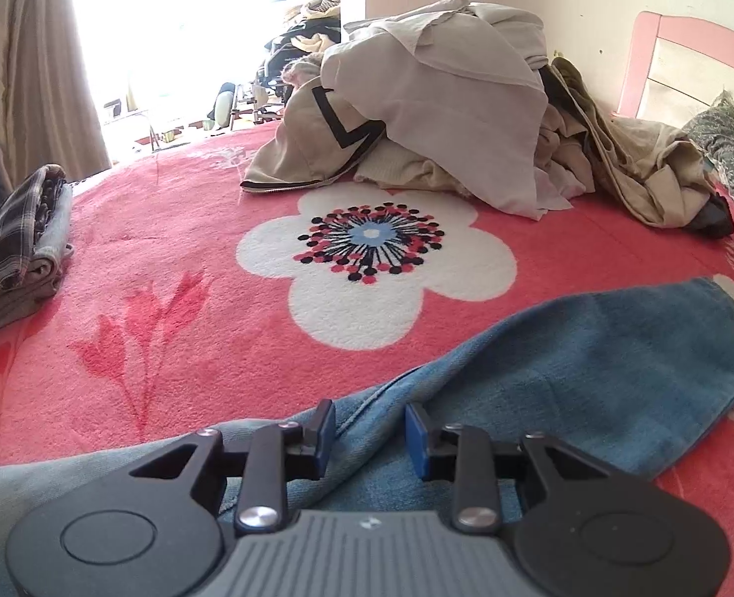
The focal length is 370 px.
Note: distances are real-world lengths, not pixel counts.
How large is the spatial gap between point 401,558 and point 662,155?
0.668 meters

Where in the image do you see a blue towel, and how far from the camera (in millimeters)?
(589, 360), 176 millimeters

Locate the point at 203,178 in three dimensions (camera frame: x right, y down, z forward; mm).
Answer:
(-224, -168, 456)

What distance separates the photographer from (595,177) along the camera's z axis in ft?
1.360

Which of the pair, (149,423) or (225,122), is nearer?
(149,423)

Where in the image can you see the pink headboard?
[649,57]

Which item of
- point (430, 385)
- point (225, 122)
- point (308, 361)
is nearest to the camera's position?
point (430, 385)

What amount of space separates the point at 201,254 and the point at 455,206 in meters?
0.255

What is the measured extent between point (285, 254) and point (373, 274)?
0.081 metres

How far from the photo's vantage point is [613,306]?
20.2cm

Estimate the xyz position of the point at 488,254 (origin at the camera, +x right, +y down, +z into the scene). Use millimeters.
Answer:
(102, -38, 301)

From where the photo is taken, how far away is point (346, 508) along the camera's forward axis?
13.0 centimetres

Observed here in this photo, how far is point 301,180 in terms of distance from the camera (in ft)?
1.383

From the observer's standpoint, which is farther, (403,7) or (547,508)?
(403,7)

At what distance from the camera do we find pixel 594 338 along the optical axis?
0.610 ft

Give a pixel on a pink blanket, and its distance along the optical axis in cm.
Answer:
[177,261], 30.5 cm

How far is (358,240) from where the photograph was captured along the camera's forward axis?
0.319 metres

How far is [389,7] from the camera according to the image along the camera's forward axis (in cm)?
132.5

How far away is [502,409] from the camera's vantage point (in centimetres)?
15.7

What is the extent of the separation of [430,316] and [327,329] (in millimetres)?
68
